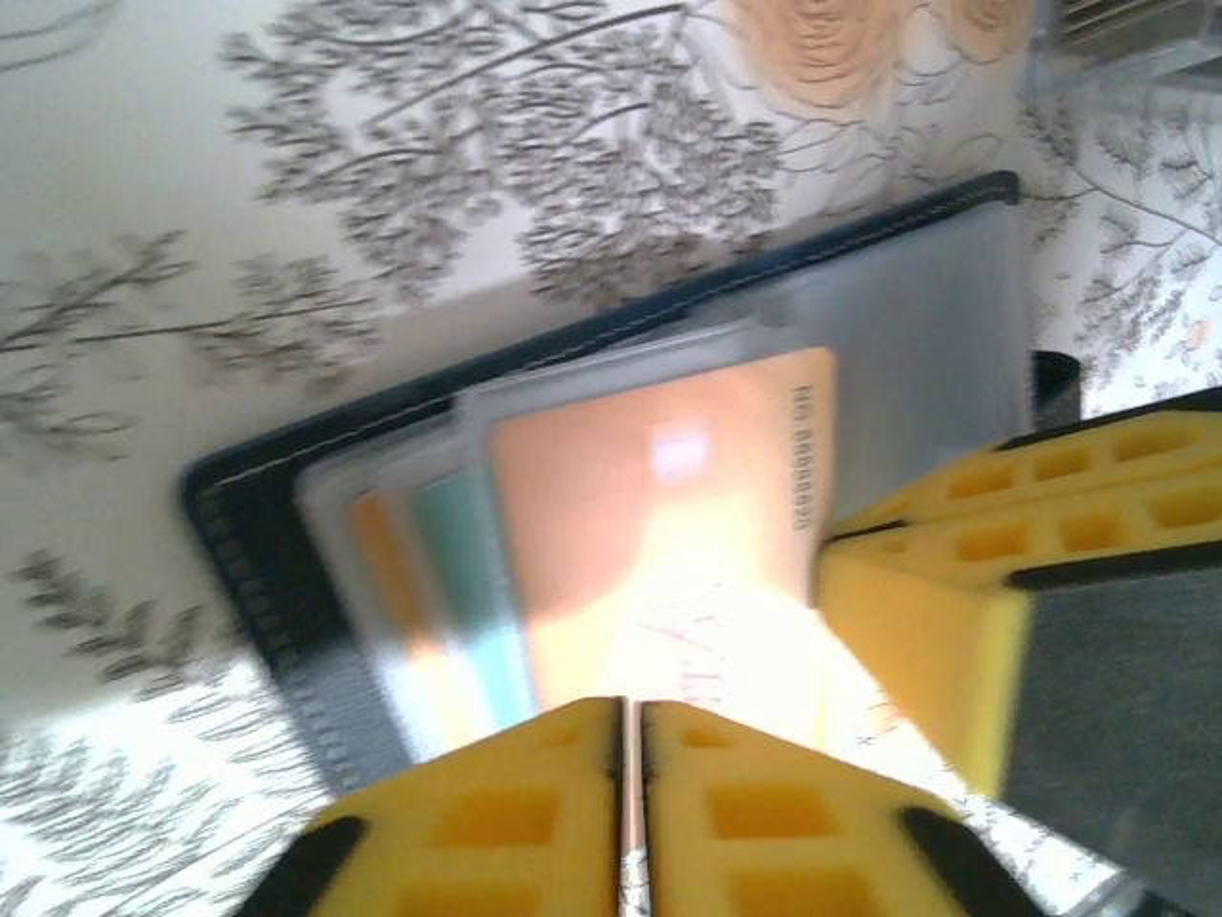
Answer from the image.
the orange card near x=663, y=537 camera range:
4.4 inches
